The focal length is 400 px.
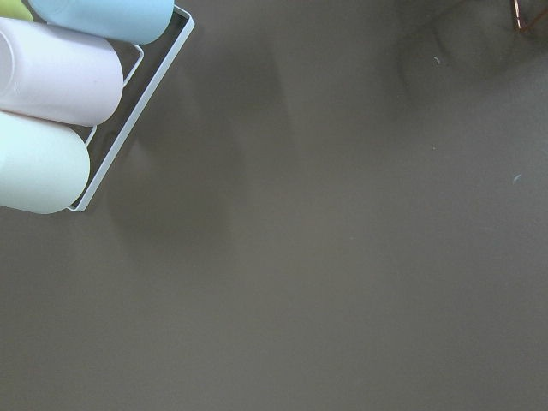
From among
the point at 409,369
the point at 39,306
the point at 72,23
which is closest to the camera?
the point at 72,23

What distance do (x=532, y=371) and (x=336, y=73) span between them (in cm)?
33.7

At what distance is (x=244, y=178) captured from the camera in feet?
1.297

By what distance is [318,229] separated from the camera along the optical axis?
0.387m

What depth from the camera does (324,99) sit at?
395 mm

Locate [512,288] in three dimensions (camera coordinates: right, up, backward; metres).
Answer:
(0.223, -0.075, -0.372)

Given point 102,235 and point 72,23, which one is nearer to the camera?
point 72,23

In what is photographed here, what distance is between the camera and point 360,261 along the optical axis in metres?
0.383

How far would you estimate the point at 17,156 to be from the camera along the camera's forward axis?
0.275 meters

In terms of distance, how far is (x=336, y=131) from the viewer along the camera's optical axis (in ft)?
1.287

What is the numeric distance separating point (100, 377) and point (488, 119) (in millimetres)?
455

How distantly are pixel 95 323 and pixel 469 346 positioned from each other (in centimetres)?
36.2

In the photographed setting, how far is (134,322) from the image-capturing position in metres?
0.394

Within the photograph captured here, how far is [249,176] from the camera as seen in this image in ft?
1.296

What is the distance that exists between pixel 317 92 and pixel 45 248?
1.037 ft

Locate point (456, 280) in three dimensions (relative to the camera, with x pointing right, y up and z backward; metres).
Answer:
(0.172, -0.069, -0.376)

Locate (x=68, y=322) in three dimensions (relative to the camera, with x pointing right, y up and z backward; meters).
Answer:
(-0.207, -0.115, -0.398)

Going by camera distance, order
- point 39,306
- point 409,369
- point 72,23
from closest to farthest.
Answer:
point 72,23 < point 409,369 < point 39,306

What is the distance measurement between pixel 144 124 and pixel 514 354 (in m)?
0.420

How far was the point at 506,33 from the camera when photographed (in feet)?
1.270

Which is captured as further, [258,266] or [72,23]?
[258,266]

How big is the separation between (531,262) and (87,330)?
0.433m

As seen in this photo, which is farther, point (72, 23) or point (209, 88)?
point (209, 88)
